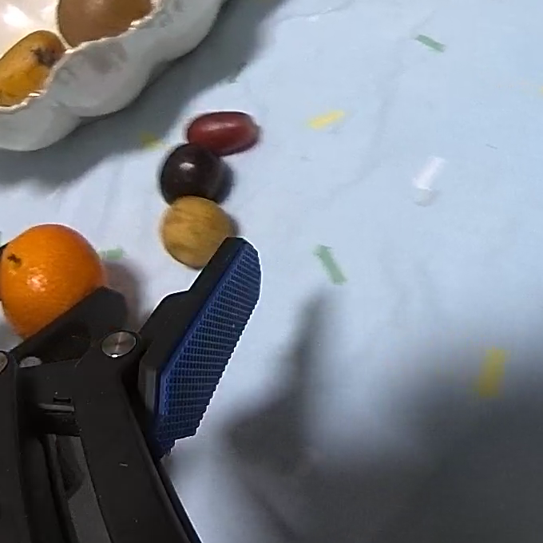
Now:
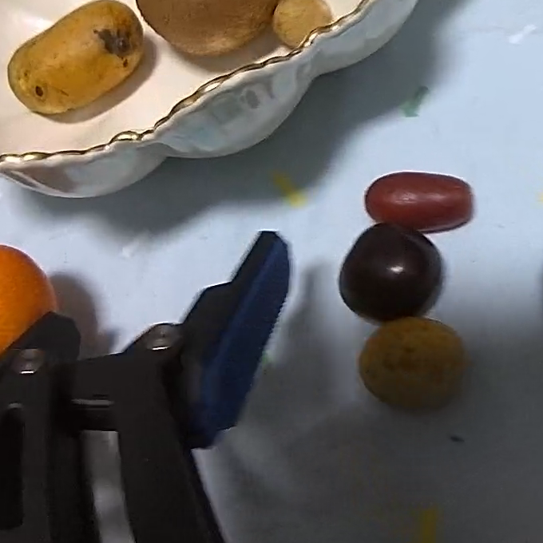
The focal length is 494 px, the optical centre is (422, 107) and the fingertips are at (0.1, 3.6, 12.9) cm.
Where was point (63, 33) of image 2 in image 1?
[11, 55]
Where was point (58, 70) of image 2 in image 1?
[8, 79]
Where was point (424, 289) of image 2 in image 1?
[210, 182]
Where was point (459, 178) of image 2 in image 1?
[246, 113]
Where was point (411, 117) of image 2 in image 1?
[232, 83]
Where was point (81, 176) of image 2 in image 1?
[12, 124]
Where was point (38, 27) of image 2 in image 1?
out of view
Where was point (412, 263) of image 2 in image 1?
[200, 163]
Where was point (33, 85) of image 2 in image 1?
out of view
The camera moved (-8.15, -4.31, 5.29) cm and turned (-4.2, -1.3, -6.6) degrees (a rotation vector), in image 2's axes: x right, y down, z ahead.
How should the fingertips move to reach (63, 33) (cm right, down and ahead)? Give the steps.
Same point in image 1: (11, 55)
Lens distortion: too large to triangulate
Depth ≈ 16.1 cm
Right of the camera ≈ -14.7 cm
Down from the camera ≈ -3.0 cm
From the fingertips = (right, down, depth) − fingertips = (-14.7, -3.0, 16.1) − (0.1, 3.6, 12.9) = (-14.8, -6.6, 3.2) cm
Would closing now pinch that exact spot? no
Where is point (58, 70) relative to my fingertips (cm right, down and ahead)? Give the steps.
Same point in image 1: (8, 79)
Lens distortion: too large to triangulate
Depth ≈ 15.7 cm
Right of the camera ≈ -14.5 cm
Down from the camera ≈ -1.5 cm
From the fingertips = (right, down, depth) − fingertips = (-14.5, -1.5, 15.7) − (0.1, 3.6, 12.9) = (-14.6, -5.1, 2.8) cm
Would closing now pinch that exact spot? no
